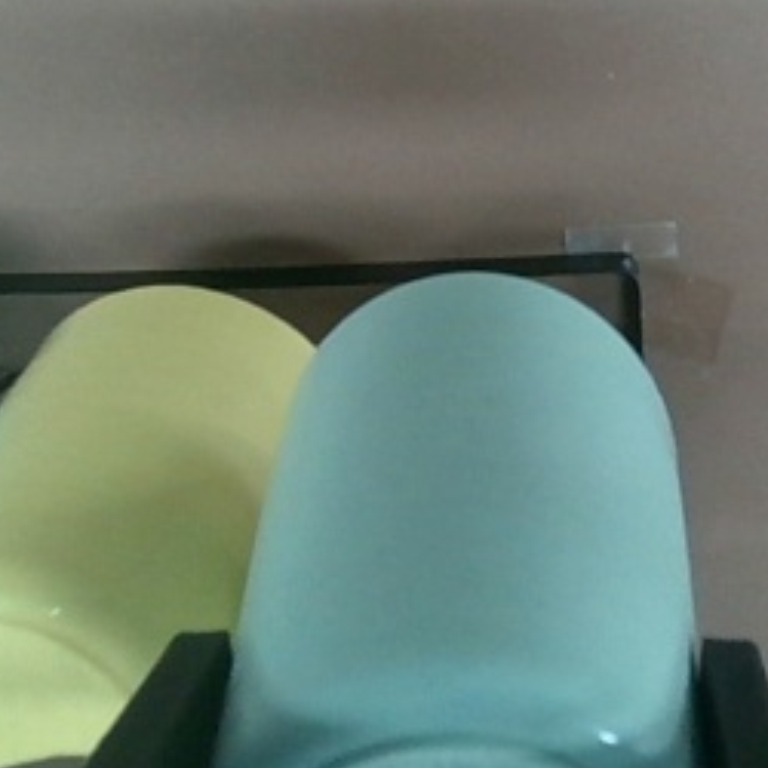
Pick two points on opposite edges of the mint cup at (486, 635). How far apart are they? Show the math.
Physical size ≈ 5.8 cm
Opposite edges: (235, 635), (695, 635)
Apparent size = 695 - 235 = 460 px
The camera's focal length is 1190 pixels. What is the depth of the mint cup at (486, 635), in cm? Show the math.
Distance from the camera = focal length * physical size / apparent size = 1190 * 5.8 / 460 = 15.0 cm
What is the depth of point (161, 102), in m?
0.316
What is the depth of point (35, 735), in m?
0.177
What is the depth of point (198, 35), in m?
0.310
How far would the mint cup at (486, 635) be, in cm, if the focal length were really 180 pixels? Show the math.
Distance from the camera = focal length * physical size / apparent size = 180 * 5.8 / 460 = 2.3 cm
